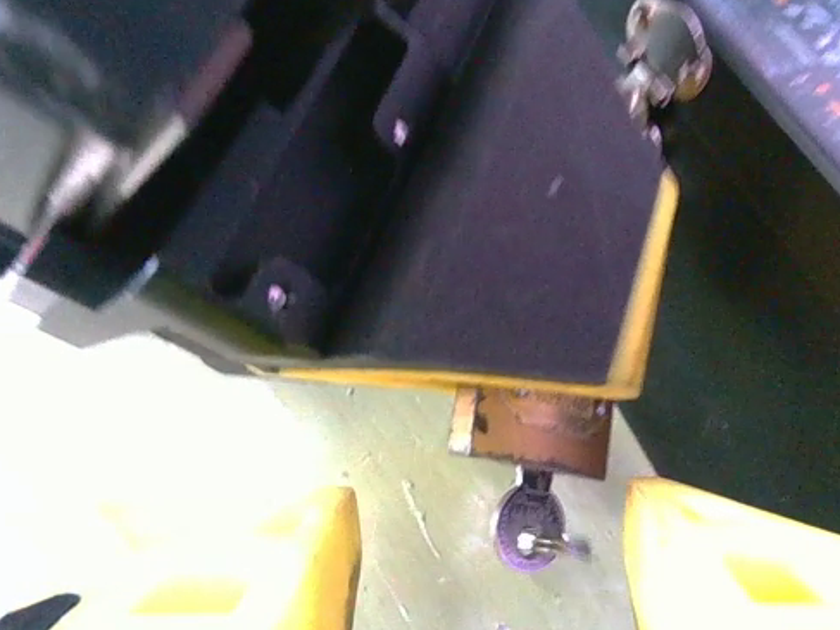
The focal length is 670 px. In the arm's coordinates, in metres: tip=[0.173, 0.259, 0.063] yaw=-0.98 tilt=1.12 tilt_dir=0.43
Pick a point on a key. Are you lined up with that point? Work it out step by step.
Key: at (526, 532)
Where the gripper would land, going straight down: (415, 590)
Error right in the picture ≈ 0.013 m
Error up in the picture ≈ 0.005 m
Picture right, in the arm's axes = (cos(yaw), sin(yaw)) = (cos(-0.98), sin(-0.98)) = (0.557, -0.830)
Picture up, in the arm's axes = (-sin(yaw), cos(yaw)) = (0.830, 0.557)
Move = error right × picture right + error up × picture up = 0.013 × (0.557, -0.830) + 0.005 × (0.830, 0.557) = (0.011, -0.008) m
New position = tip + move = (0.173, 0.259) + (0.011, -0.008) = (0.184, 0.251) m
Length of the move = √(0.011² + (-0.008)²) = 0.014 m
Lined up (within 0.02 m)? 0.014 < 0.02, so yes
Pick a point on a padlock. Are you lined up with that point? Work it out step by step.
Padlock: at (530, 428)
Where the gripper would land, going straight down: (415, 590)
Error right in the picture ≈ 0.008 m
Error up in the picture ≈ 0.016 m
Picture right, in the arm's axes = (cos(yaw), sin(yaw)) = (cos(-0.98), sin(-0.98)) = (0.557, -0.830)
Picture up, in the arm's axes = (-sin(yaw), cos(yaw)) = (0.830, 0.557)
Move = error right × picture right + error up × picture up = 0.008 × (0.557, -0.830) + 0.016 × (0.830, 0.557) = (0.018, 0.002) m
New position = tip + move = (0.173, 0.259) + (0.018, 0.002) = (0.191, 0.261) m
Length of the move = √(0.018² + 0.002²) = 0.018 m
Lined up (within 0.02 m)? 0.018 < 0.02, so yes
